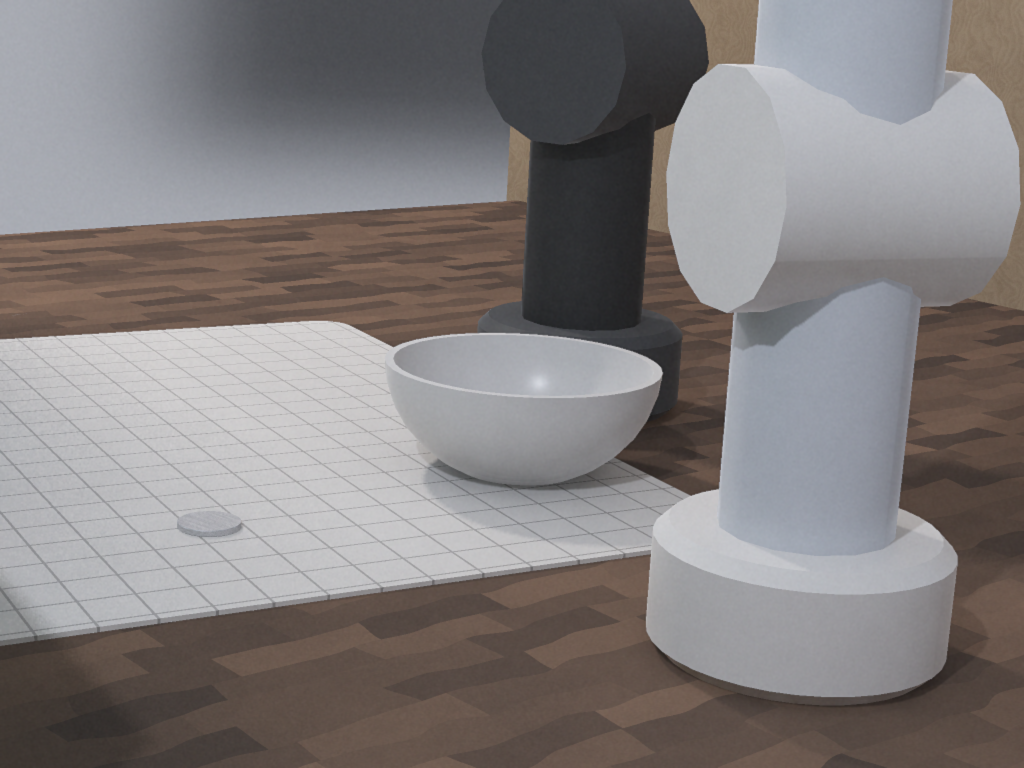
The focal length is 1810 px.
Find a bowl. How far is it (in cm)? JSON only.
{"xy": [521, 423], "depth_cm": 58.5}
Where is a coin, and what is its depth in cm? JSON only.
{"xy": [209, 524], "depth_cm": 55.3}
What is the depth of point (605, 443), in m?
0.601
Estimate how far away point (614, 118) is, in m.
0.671
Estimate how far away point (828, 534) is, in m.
0.456
